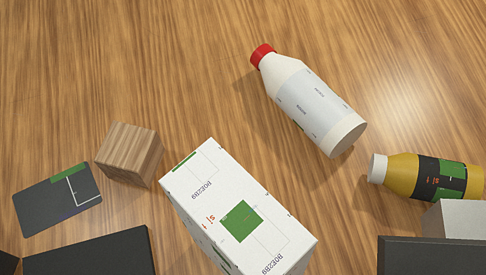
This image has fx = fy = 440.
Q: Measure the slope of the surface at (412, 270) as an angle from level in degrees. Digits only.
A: 24
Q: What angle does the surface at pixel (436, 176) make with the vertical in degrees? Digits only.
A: 76
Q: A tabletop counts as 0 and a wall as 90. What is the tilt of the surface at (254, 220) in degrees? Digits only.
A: 0
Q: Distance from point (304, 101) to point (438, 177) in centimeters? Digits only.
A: 14.8
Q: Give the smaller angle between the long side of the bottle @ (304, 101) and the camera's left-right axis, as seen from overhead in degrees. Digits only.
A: 52
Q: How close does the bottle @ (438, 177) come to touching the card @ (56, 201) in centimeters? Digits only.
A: 27.7
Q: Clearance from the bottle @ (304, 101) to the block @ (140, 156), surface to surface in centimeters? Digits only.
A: 12.7
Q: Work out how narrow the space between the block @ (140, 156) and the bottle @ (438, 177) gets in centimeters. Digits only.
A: 21.9
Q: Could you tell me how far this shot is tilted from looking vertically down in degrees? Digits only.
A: 27
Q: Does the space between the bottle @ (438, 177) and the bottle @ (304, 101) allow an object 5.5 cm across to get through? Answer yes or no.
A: No
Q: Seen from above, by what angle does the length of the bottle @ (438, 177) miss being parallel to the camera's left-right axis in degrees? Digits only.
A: 14
